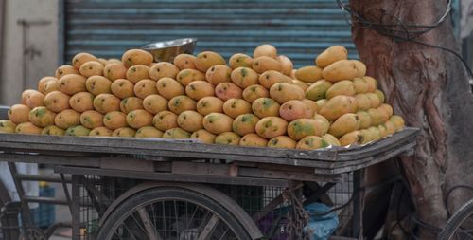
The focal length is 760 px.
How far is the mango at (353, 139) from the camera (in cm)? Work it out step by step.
Endpoints: (339, 140), (364, 136)
Physical size ≈ 13.0 cm
Apparent size = √((364 - 339)² + (140 - 136)²) = 25 px
Depth = focal length · physical size / apparent size = 760 · 13.0 / 25 = 395.2 cm
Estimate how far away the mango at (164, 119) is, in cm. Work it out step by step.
Endpoints: (152, 121), (176, 121)
Physical size ≈ 13.1 cm
Apparent size = 176 - 152 = 24 px
Depth = focal length · physical size / apparent size = 760 · 13.1 / 24 = 414.8 cm
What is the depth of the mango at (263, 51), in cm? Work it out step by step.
Endpoints: (253, 51), (277, 51)
Physical size ≈ 14.1 cm
Apparent size = 277 - 253 = 24 px
Depth = focal length · physical size / apparent size = 760 · 14.1 / 24 = 446.5 cm
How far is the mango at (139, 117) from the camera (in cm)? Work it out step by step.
Endpoints: (125, 119), (152, 119)
Physical size ≈ 14.5 cm
Apparent size = 152 - 125 = 27 px
Depth = focal length · physical size / apparent size = 760 · 14.5 / 27 = 408.1 cm
